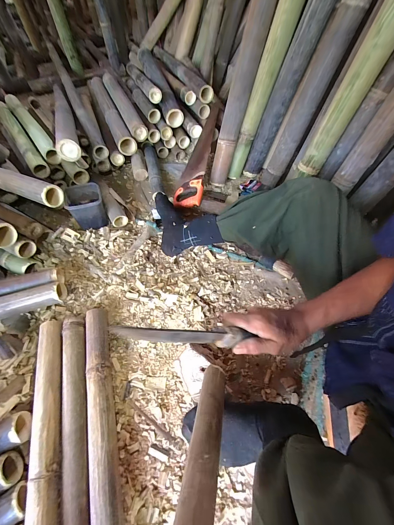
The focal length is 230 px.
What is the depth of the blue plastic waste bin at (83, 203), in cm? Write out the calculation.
Edges: (76, 185), (88, 230)
Real size ~ 16.2 cm
Size in the image = sqrt((88 - 76)**2 + (230 - 185)**2) = 47 px
Distance = focal length * real size / size in the image = 230 * 16.2 / 47 = 79.3 cm
